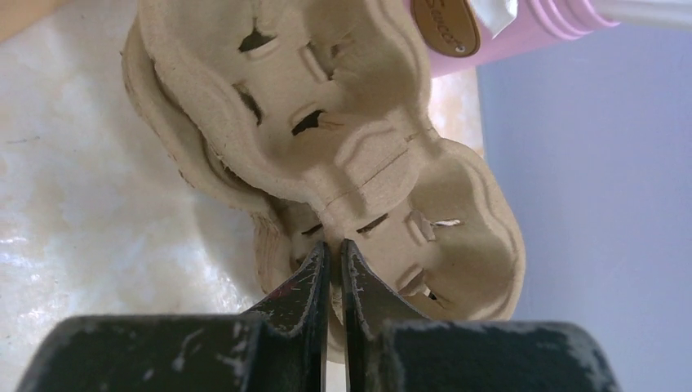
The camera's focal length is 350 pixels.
Q1. How far does the spot at (352,299) lie from the point of view of this shot? (Unit: millimetres)
A1. 88 mm

Q2. Depth to the spot at (365,224), please. (Unit: millimetres)
A2. 150 mm

Q3. I'm checking: the spot at (70,358) further than 10 mm from the camera? True or false?
A3. true

Q4. Estimate the true distance between the spot at (70,358) and the spot at (588,126). (Unit: millimetres)
A4. 439 mm

Q5. What distance is there between the spot at (365,224) and the spot at (551,143)? (Unit: millimetres)
A5. 339 mm

Q6. Estimate the distance from the camera to the spot at (401,314). (Unit: millimetres)
A6. 77 mm

Q7. How far is the spot at (588,126) from me, looking through this camera? (Unit: millimetres)
A7. 362 mm

